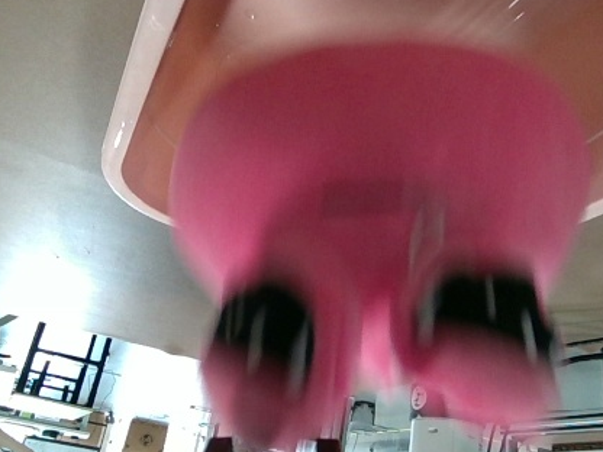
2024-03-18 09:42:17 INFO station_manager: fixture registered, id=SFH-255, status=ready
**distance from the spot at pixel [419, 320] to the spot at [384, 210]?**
4.4 centimetres

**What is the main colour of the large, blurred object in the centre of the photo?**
Bright pink

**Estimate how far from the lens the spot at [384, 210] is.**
20.9 centimetres

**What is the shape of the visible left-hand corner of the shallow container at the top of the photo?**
The visible left-hand corner of the container is rounded.

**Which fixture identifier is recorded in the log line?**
The fixture identifier recorded in the log line is SFH-255.

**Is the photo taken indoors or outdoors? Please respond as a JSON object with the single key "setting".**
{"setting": "indoors"}

